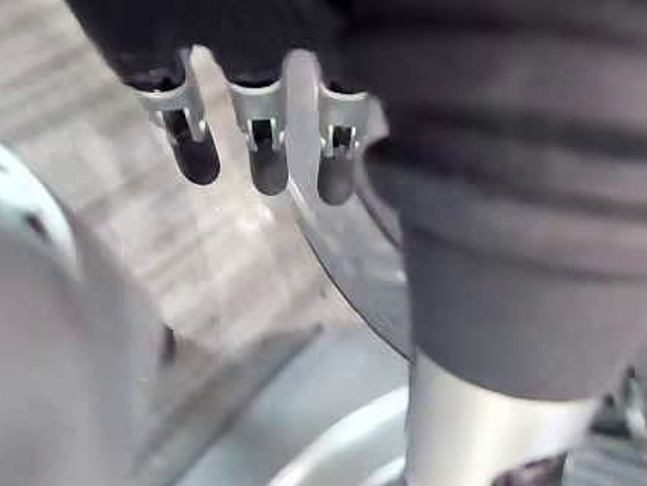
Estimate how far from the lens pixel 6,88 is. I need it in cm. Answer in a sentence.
Pixel 6,88 has a depth from the camera of 58.7 cm.
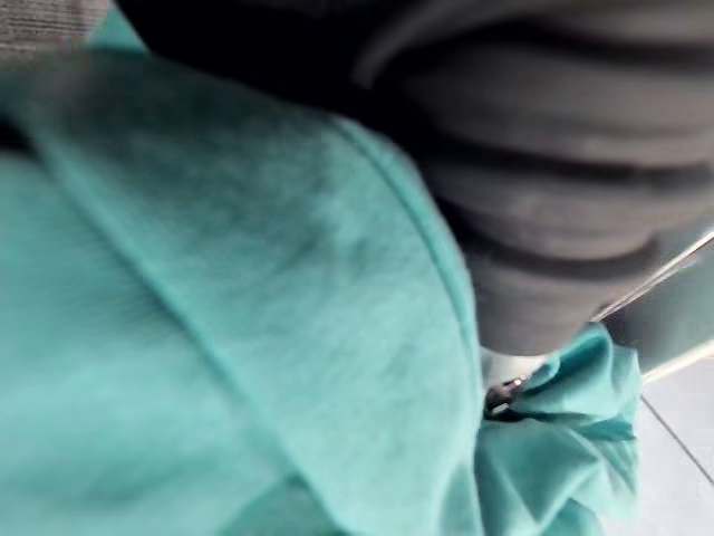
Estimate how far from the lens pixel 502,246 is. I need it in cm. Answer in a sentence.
Pixel 502,246 has a depth from the camera of 6.6 cm.
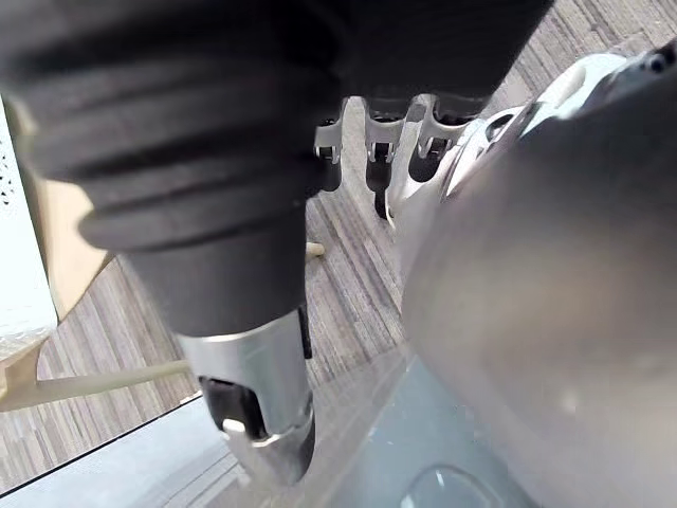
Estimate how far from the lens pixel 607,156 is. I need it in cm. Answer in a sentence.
Pixel 607,156 has a depth from the camera of 7.8 cm.
